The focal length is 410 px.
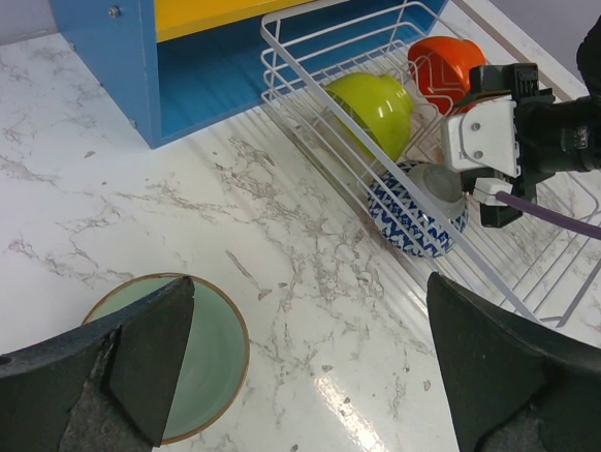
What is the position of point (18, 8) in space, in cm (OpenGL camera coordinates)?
(-30.1, 23.1, -44.4)

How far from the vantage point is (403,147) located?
42.4 centimetres

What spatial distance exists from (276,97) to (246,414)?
367mm

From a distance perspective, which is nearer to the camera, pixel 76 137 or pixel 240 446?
pixel 240 446

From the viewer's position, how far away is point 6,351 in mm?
319

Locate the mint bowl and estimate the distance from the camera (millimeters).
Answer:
(199, 348), 331 millimeters

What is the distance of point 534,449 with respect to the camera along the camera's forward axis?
7.5 cm

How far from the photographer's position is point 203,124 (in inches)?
18.32

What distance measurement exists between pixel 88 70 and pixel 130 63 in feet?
0.457

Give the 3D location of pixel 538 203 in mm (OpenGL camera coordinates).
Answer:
(337, 32, -560)

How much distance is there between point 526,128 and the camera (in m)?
0.323

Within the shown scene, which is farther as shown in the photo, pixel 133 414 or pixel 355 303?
pixel 355 303

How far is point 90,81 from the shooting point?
462 mm

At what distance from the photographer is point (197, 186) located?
432 mm

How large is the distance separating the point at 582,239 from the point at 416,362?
33.7 centimetres

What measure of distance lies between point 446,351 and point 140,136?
1.344 feet

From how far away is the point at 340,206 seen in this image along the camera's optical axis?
0.468 m

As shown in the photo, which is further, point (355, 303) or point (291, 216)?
point (291, 216)
